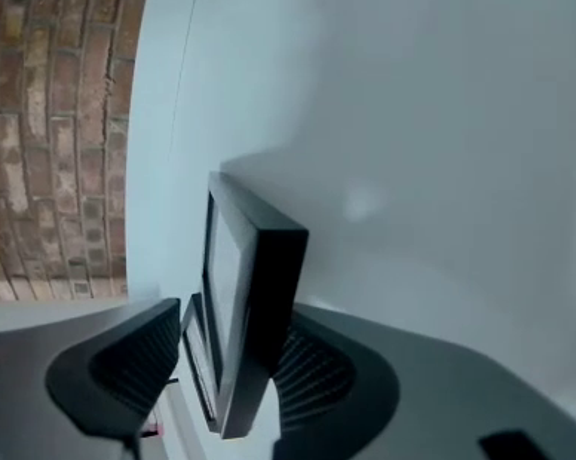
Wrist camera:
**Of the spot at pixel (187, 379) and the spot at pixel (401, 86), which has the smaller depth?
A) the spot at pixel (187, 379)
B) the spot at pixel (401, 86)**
B

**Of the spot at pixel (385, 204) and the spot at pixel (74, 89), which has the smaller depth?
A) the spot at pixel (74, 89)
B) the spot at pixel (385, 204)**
B

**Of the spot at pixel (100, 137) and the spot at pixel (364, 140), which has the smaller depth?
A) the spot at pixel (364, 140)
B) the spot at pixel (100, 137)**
A

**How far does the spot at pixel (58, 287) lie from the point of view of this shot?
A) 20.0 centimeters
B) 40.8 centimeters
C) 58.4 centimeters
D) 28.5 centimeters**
B

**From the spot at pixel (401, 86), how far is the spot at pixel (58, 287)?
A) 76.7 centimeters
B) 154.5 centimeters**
A

